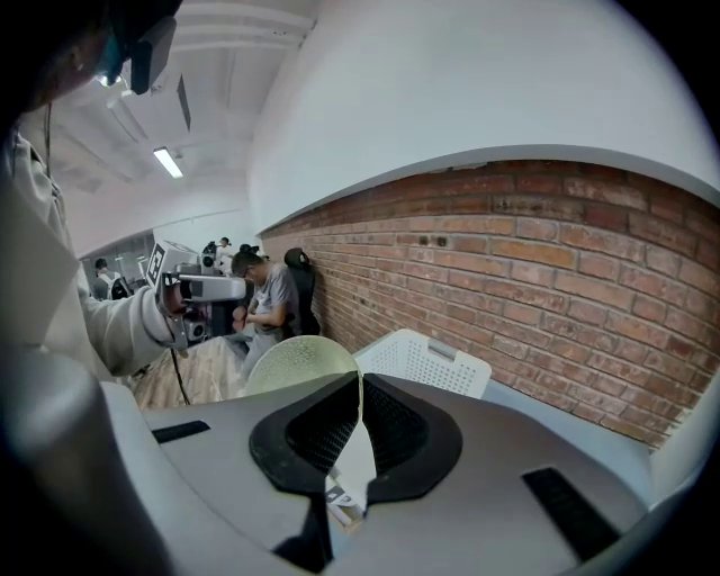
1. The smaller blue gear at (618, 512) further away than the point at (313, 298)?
I can't tell, because I don't see any smaller blue gear.
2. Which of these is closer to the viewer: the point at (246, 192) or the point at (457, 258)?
Comparing the point at (246, 192) with the point at (457, 258), the nearer to the camera is the point at (457, 258).
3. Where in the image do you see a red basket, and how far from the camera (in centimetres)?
I'd need a view that shows the red basket, and this one doesn't.
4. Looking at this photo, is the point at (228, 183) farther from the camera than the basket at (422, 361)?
Yes.
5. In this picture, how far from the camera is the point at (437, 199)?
The camera sees the point at (437, 199) at a depth of 49.2 cm.
